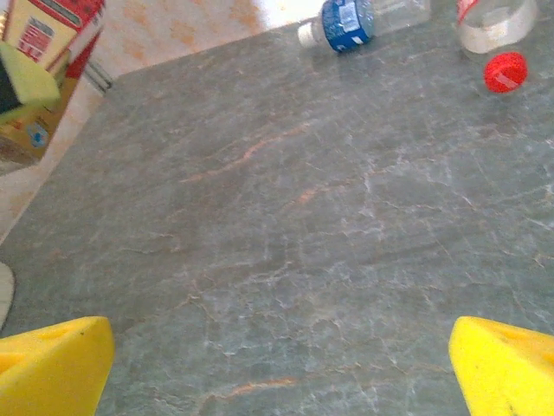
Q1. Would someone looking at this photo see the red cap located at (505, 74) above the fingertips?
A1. Yep.

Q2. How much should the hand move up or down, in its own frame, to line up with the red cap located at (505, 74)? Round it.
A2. It's 0.05 meters up.

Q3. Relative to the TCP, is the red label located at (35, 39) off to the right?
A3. nope

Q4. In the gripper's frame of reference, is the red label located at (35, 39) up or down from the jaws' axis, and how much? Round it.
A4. You'd move 0.07 meters up.

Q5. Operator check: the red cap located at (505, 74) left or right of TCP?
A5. I'd say right.

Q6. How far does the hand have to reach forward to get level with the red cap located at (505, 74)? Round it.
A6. 0.22 meters along the approach axis.

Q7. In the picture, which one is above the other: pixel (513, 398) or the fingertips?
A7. The fingertips appear above pixel (513, 398) in the picture.

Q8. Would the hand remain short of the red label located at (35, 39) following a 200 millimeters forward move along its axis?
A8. nope

